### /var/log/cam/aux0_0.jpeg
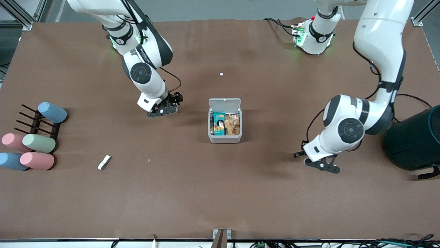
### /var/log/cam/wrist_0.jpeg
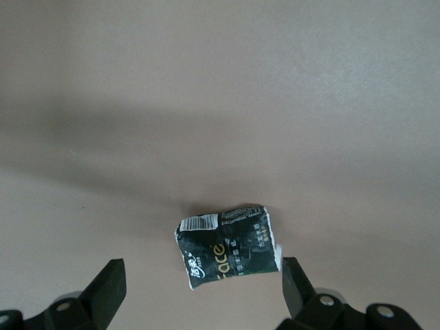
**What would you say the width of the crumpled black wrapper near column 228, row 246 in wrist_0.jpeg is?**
4.9 cm

